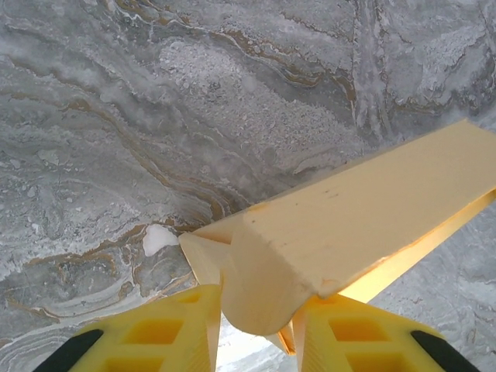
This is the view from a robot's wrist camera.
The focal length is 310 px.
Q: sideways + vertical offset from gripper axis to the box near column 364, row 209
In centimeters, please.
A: 3.6 cm to the right, 2.1 cm up
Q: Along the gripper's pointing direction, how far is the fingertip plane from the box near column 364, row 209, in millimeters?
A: 19 mm
